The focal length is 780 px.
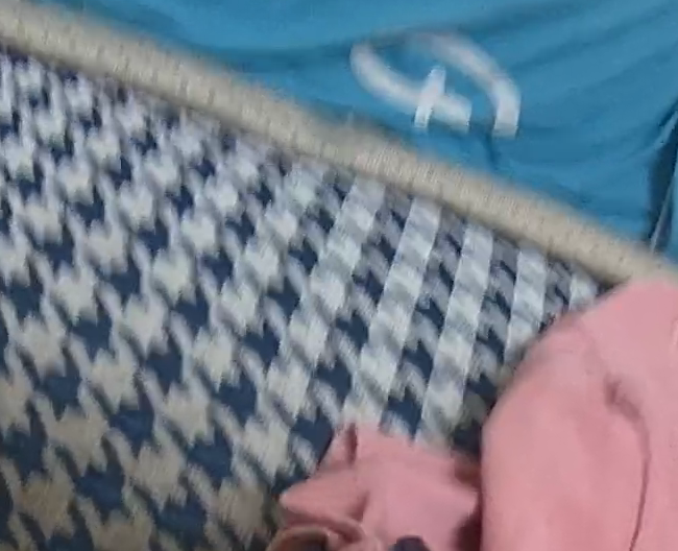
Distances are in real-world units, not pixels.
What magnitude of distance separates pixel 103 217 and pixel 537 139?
0.593ft

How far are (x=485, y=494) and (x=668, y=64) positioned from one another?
20.9 centimetres

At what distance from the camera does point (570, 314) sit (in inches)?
10.77

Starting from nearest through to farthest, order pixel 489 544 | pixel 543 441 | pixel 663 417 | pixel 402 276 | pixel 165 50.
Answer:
pixel 489 544 → pixel 543 441 → pixel 663 417 → pixel 402 276 → pixel 165 50

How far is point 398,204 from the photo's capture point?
1.006 ft

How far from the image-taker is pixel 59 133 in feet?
0.890

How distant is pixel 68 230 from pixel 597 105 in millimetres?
214

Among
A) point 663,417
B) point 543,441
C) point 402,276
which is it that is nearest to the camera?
point 543,441

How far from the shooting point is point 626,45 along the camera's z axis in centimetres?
29.8

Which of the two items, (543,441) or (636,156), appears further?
(636,156)

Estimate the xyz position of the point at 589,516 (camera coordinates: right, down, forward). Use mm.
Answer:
(68, 64, 195)

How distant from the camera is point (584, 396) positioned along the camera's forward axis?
0.229 meters

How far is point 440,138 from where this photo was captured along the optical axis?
0.327 meters

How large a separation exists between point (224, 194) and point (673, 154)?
0.626ft

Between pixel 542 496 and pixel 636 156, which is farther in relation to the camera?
pixel 636 156

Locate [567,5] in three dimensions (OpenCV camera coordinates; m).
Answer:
(0.092, -0.113, 0.296)

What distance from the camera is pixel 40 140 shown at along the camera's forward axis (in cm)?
26.5

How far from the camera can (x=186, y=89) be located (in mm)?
303

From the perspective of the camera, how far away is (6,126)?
26.4 cm

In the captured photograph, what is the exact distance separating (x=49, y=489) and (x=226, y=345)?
70mm

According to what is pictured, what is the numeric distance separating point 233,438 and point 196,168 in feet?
0.366

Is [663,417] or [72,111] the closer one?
[663,417]

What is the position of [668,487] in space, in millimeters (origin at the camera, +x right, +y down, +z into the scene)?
(103, 64, 220)
